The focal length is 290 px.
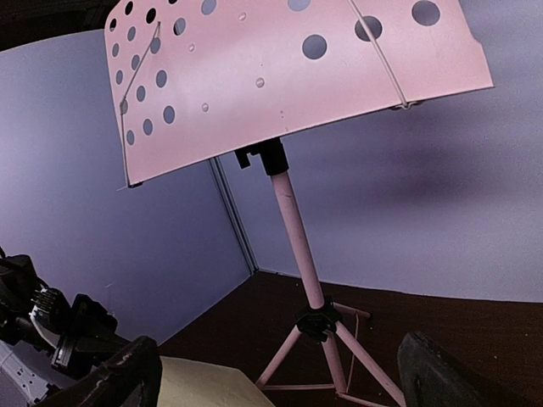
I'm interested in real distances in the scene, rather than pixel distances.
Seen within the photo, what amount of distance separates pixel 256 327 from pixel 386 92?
0.673m

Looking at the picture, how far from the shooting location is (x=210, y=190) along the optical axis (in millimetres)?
951

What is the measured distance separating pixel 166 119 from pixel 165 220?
0.600m

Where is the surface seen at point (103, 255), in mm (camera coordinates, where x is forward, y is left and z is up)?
(682, 467, -147)

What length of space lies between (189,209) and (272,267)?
0.343m

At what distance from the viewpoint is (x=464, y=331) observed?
450mm

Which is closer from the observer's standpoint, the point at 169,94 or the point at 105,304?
the point at 169,94

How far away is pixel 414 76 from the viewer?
16.1cm

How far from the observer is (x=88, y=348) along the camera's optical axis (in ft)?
0.765

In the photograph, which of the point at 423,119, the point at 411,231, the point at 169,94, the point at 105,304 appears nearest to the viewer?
the point at 169,94

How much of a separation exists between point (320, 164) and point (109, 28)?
1.745 feet

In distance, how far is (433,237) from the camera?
55.6 cm

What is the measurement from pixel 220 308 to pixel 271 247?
0.847 feet

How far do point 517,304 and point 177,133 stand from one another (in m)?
0.703

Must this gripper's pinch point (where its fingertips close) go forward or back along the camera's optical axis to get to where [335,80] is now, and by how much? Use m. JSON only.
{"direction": "forward", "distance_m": 0.098}

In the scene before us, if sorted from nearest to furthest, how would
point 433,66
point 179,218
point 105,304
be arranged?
point 433,66, point 105,304, point 179,218

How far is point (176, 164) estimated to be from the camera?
29.4cm

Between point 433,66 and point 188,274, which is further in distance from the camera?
point 188,274

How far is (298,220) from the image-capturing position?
30.5 centimetres

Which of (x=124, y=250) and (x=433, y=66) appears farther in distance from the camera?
(x=124, y=250)

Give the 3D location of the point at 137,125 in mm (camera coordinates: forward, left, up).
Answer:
(316, 169, 92)

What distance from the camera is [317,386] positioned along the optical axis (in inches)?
15.77

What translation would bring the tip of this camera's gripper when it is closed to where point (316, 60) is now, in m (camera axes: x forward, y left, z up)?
(0.101, -0.028, 0.158)

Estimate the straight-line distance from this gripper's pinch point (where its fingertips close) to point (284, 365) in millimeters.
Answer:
540

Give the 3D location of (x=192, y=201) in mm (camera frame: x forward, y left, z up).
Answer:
(898, 267, 1)

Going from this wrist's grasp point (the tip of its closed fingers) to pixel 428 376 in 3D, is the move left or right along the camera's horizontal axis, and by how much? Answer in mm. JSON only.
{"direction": "right", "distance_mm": 45}

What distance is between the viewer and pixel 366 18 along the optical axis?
16.5 centimetres
